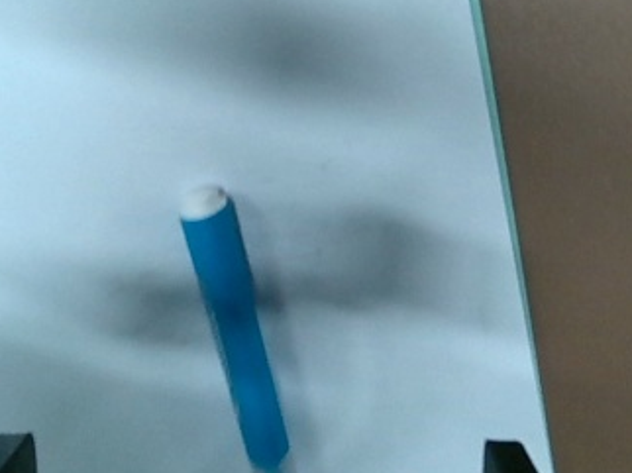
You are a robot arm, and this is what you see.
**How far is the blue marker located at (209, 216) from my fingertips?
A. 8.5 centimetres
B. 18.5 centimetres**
A. 8.5 centimetres

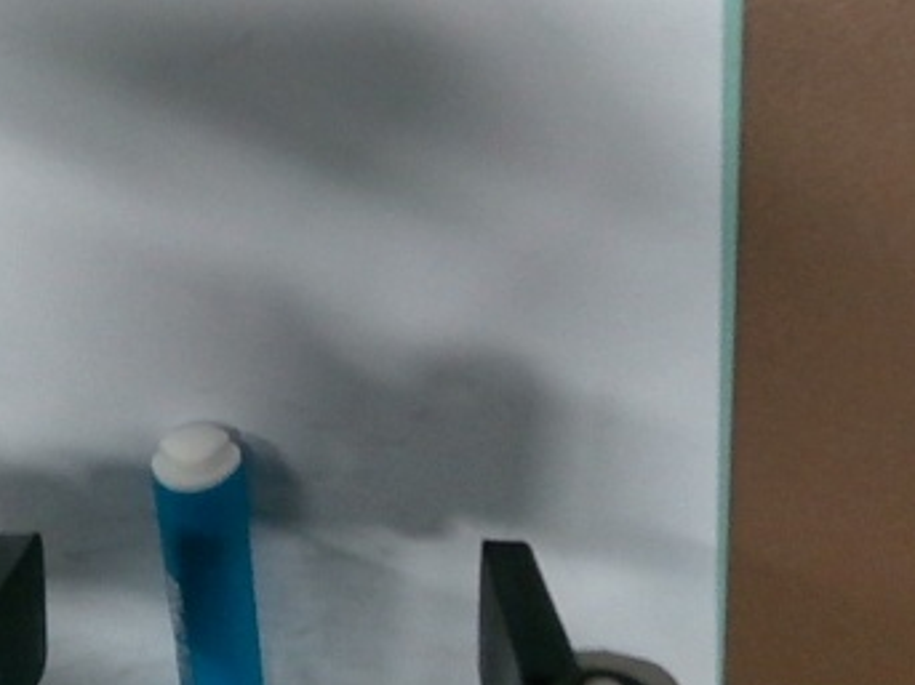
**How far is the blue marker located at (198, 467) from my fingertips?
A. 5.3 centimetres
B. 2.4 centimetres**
B. 2.4 centimetres

